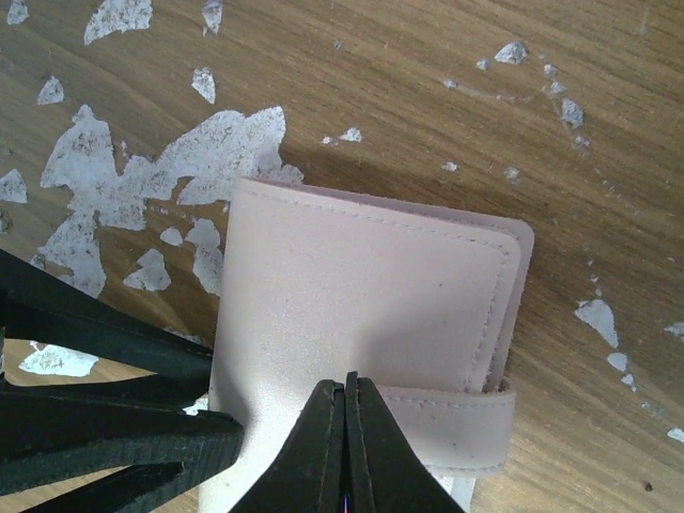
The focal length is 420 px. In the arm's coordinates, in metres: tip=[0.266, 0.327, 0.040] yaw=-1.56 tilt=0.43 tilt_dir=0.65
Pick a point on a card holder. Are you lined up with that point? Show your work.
Card holder: at (395, 291)
Spot straight below the gripper: (370, 359)
Gap right in the picture: about 0.010 m
Gap up in the picture: about 0.025 m
Picture right, in the arm's axes = (cos(yaw), sin(yaw)) = (cos(-1.56), sin(-1.56)) = (0.011, -1.000)
Picture up, in the arm's axes = (-sin(yaw), cos(yaw)) = (1.000, 0.011)
Move = gap right * picture right + gap up * picture up = 0.010 * (0.011, -1.000) + 0.025 * (1.000, 0.011) = (0.025, -0.010) m
New position = tip + move = (0.266, 0.327) + (0.025, -0.010) = (0.291, 0.317) m
Length of the move = sqrt(0.025^2 + (-0.010)^2) = 0.027 m
Lined up (within 0.02 m)? 0.027 >= 0.02, so no
